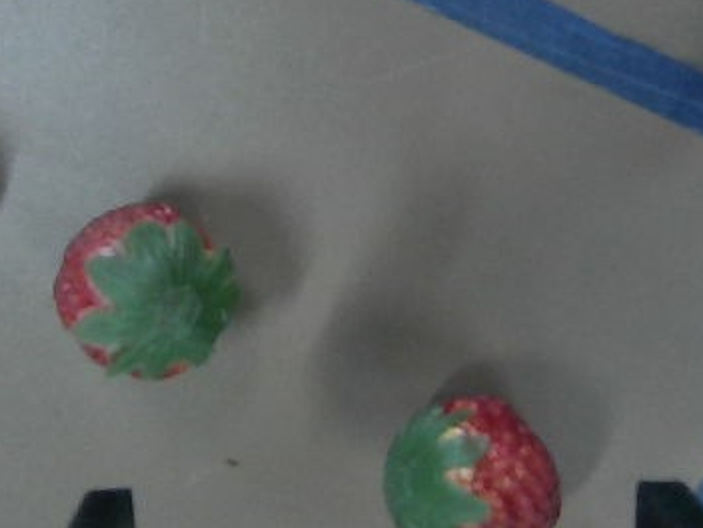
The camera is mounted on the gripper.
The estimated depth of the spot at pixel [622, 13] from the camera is 16 cm.
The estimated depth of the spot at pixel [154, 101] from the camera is 17 cm.
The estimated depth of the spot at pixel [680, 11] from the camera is 16 cm.
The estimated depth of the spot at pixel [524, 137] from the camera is 17 cm.
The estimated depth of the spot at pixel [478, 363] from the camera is 19 cm.
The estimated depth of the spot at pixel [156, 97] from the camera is 17 cm.
